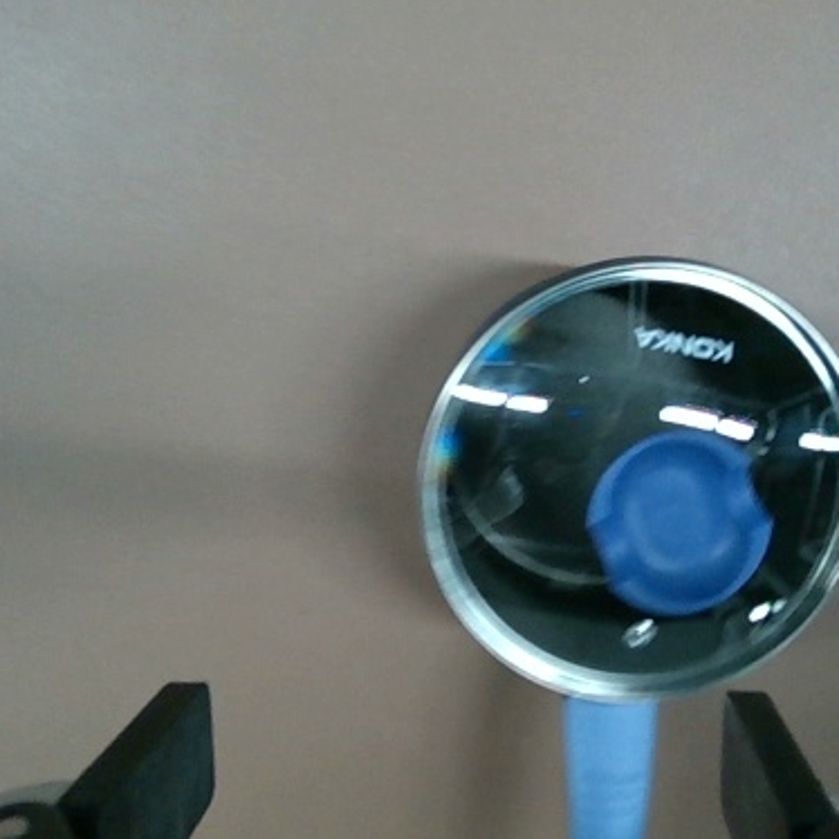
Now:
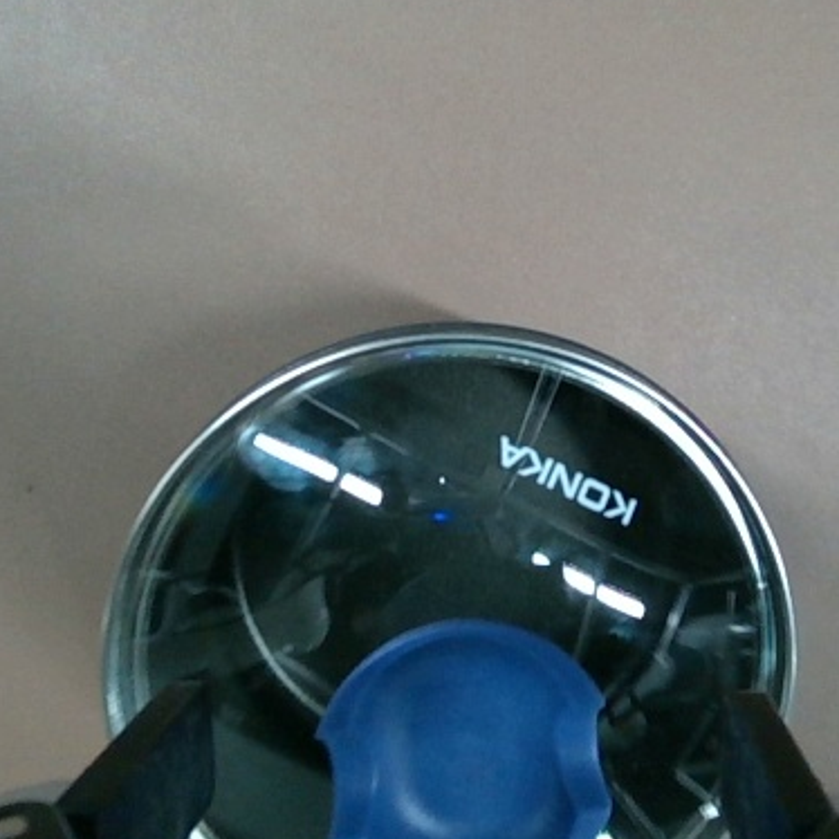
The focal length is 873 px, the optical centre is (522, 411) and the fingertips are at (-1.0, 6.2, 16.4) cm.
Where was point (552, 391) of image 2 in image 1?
[644, 295]
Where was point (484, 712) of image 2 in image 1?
[679, 489]
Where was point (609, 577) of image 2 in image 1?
[724, 413]
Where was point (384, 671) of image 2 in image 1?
[615, 480]
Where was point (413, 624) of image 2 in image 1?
[621, 453]
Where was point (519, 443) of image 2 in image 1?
[645, 330]
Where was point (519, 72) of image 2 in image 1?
[551, 80]
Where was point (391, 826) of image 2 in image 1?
[644, 570]
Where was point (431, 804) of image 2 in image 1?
[663, 552]
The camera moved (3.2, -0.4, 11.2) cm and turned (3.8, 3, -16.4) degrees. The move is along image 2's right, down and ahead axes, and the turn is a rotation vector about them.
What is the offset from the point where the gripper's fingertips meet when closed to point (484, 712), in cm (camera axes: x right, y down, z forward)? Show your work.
In image 1: (679, 489)
Lens distortion: small
With the camera's turn undone = (679, 489) rotated by (-3.8, -3, 16.4) degrees = (597, 581)
Disparity in y = 581 - 712 = -131 px
Pixels from centre = 581 - 411 = 170 px
Depth = (focal length × move down - pixels from centre × move ahead) / disparity = (873 × (-0.4) - 170 × 11.2) / (-131) = (-349.2 - 1904) / (-131) = -2253.2 / (-131) = 17.2 cm
Right of the camera = (x - centre x) × depth / focal length = (484 - 522) × 17.2 / 873 = -0.7 cm
Down from the camera = (y - centre y) × depth / focal length = (712 - 411) × 17.2 / 873 = 5.9 cm
From the fingertips = (right, down, depth) - fingertips = (-0.7, 5.9, 17.2) - (-1.0, 6.2, 16.4) = (0.3, -0.3, 0.8) cm
Would the fingertips close on that exact spot? maybe
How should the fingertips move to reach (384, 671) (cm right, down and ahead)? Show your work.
In image 1: (615, 480)
Lens distortion: small
With the camera's turn undone = (615, 480) rotated by (-3.8, -3, 16.4) degrees = (539, 555)
Disparity in x = 539 - 384 = 155 px
Pixels from centre = 539 - 522 = 17 px
Depth = (focal length × move right - pixels from centre × move ahead) / disparity = (873 × 3.2 - 17 × 11.2) / 155 = (2793.6 - 190.4) / 155 = 2603.2 / 155 = 16.8 cm
Right of the camera = (x - centre x) × depth / focal length = (384 - 522) × 16.8 / 873 = -2.7 cm
Down from the camera = (y - centre y) × depth / focal length = (671 - 411) × 16.8 / 873 = 5.0 cm
From the fingertips = (right, down, depth) - fingertips = (-2.7, 5.0, 16.8) - (-1.0, 6.2, 16.4) = (-1.7, -1.2, 0.4) cm
Would the fingertips close on that exact spot? maybe
